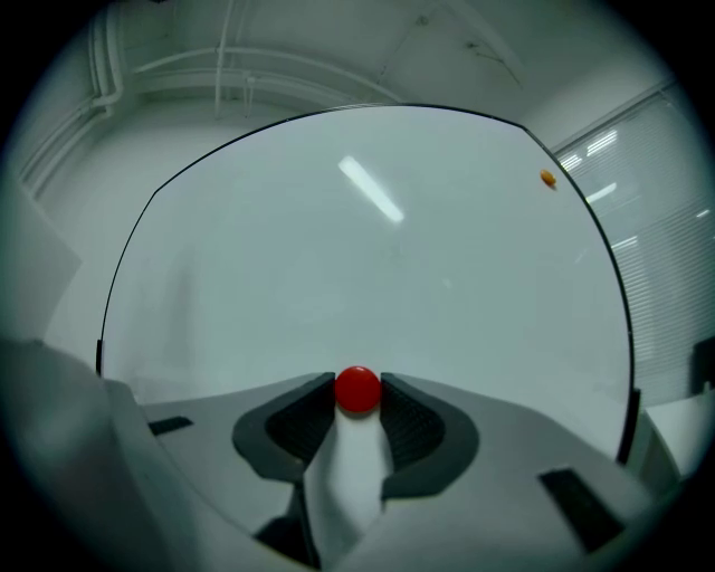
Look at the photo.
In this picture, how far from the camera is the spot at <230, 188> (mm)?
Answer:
196 millimeters
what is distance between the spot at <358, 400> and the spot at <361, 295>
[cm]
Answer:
7.3 centimeters
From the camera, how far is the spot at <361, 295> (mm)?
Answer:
121 millimeters
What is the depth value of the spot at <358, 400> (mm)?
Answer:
101 millimeters
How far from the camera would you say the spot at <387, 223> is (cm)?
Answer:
13.9 centimeters
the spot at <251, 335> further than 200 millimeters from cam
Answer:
nope
